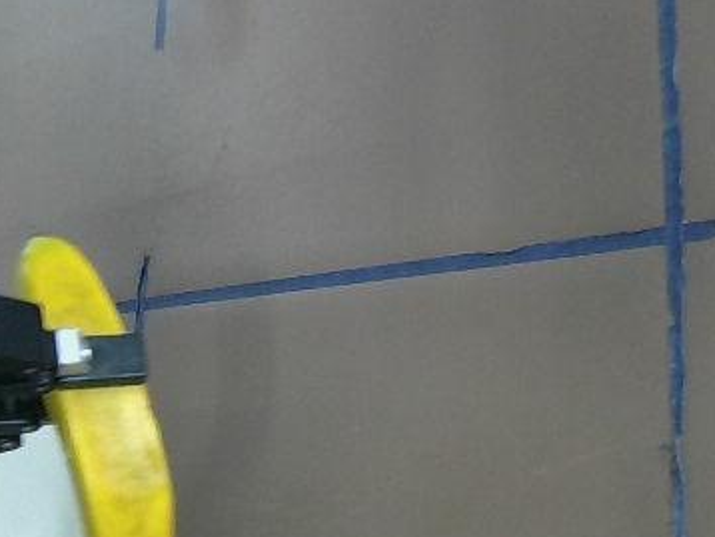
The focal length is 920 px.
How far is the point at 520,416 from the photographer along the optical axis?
50.4cm

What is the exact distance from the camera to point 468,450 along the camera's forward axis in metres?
0.517

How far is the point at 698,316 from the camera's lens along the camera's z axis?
461 millimetres

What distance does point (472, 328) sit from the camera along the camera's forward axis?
0.534m

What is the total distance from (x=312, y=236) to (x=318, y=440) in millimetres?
136

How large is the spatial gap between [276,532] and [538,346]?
21.1cm

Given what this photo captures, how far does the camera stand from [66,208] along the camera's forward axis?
77.8 centimetres

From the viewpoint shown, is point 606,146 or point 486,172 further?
point 486,172

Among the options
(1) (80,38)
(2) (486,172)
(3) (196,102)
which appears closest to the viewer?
(2) (486,172)

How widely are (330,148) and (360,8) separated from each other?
0.318 ft

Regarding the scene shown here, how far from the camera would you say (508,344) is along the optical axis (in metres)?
0.518

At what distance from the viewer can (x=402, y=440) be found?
544 mm

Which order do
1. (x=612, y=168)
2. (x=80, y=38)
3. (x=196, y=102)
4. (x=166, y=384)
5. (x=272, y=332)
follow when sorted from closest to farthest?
(x=612, y=168)
(x=272, y=332)
(x=166, y=384)
(x=196, y=102)
(x=80, y=38)

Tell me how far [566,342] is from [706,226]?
0.093 m

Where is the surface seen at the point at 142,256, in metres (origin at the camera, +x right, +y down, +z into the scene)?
(-0.164, -0.009, 0.711)

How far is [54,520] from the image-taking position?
700 mm

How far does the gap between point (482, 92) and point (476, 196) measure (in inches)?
2.54

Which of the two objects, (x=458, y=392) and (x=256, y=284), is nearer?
(x=458, y=392)

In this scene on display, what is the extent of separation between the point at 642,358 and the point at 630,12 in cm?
19.3

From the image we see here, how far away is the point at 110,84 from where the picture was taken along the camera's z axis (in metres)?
0.777

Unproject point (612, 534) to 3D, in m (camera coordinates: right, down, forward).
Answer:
(0.130, 0.135, 0.460)

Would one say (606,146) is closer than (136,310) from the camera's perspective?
Yes

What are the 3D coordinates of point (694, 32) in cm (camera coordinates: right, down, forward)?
(17.8, -12.4, 49.6)
